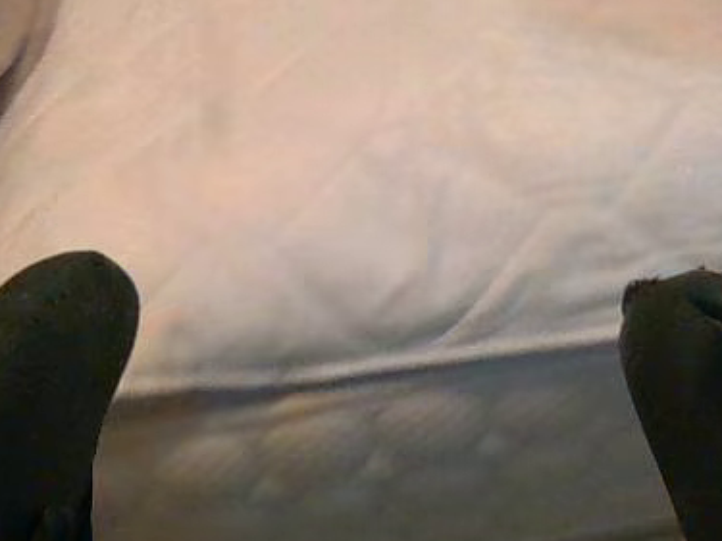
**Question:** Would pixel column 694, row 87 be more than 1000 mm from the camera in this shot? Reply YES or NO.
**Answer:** NO

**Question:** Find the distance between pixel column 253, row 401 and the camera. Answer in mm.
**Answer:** 454

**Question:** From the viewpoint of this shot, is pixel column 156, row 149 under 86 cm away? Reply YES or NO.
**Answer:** YES

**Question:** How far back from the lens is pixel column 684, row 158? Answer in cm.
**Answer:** 43.6

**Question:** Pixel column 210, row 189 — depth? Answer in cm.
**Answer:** 46.3

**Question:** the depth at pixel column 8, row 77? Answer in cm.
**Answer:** 58.2

